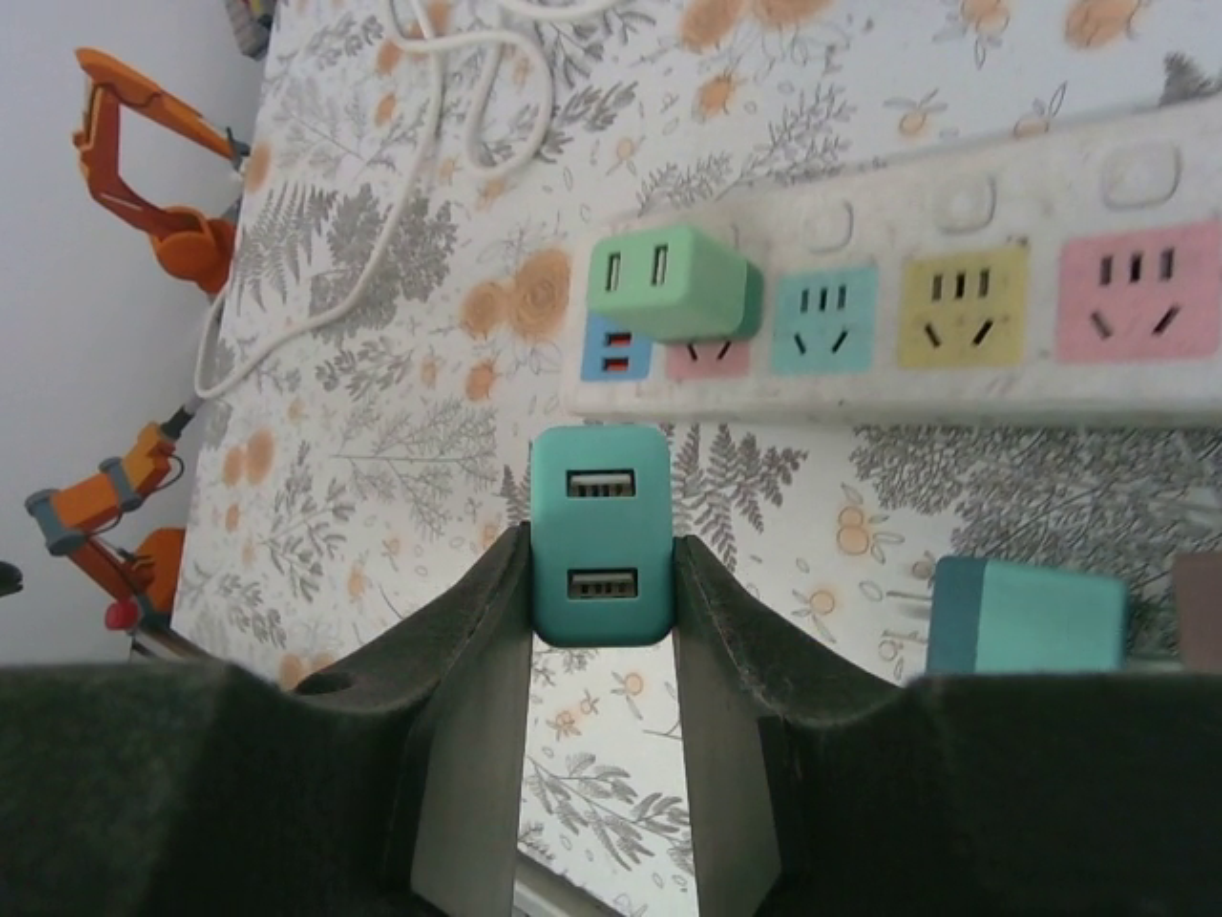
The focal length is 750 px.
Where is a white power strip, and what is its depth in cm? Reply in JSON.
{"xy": [1033, 281], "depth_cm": 20.2}
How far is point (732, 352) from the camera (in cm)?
26.0
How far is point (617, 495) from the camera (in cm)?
13.5
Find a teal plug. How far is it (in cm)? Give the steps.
Position in the image: (600, 478)
Edges: (599, 426), (603, 644)
Apparent size = √((603 − 599)² + (644 − 426)²) = 218 px
Actual size ≈ 3.9 cm
Distance = focal length × actual size / apparent size = 750 × 3.9 / 218 = 13.4 cm
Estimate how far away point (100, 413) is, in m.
0.608
